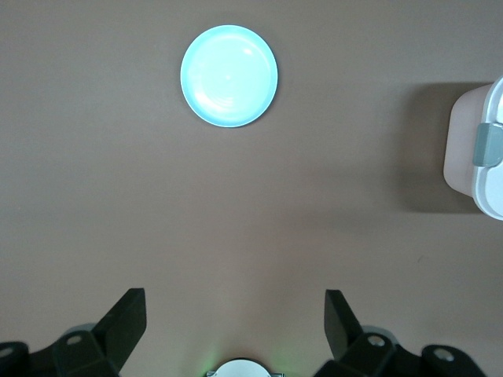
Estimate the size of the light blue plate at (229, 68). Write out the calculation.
True size ≈ 18.6 cm
Edges: (229, 25), (229, 126)
Size in the image = 126 - 25 = 101 px
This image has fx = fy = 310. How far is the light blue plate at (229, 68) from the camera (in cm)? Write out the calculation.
Depth = focal length * true size / size in the image = 310 * 18.6 / 101 = 57.1 cm
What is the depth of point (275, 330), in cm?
69.8
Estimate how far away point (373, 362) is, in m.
0.094
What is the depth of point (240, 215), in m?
0.646
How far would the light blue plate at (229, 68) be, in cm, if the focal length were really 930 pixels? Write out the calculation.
Depth = focal length * true size / size in the image = 930 * 18.6 / 101 = 171.3 cm
